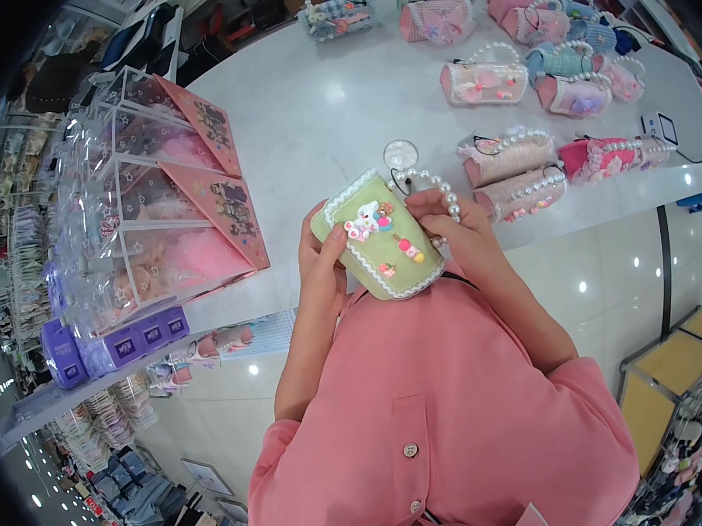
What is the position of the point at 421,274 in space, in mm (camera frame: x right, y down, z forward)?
(82, 13, 306)

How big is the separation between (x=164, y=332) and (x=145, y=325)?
2.39 inches

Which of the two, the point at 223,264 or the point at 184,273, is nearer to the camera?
the point at 184,273

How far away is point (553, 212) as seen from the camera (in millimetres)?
413

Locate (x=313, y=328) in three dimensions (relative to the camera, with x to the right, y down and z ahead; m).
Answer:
(-0.048, 0.082, 0.333)

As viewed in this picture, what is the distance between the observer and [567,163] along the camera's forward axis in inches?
14.41

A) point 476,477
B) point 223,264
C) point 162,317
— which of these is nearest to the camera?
point 476,477

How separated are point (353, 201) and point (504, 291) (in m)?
0.198

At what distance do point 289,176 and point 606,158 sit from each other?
1.944 ft

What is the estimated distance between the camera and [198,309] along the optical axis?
0.601 m

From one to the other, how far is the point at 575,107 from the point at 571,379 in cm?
48.8

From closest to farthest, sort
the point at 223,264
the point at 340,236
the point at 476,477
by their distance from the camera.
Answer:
the point at 476,477, the point at 340,236, the point at 223,264

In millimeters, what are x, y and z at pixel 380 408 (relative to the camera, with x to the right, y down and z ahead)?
(23, 121, 199)

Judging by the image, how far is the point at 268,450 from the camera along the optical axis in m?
0.248

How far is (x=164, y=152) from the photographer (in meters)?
0.327

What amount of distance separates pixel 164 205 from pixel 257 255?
0.689 ft

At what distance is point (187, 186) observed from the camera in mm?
335

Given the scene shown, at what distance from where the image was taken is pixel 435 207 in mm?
310

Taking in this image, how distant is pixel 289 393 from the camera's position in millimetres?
358

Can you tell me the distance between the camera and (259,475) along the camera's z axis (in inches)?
8.07

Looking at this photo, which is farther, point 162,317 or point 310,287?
point 162,317

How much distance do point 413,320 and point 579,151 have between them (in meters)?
0.426

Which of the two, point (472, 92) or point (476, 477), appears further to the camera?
point (472, 92)
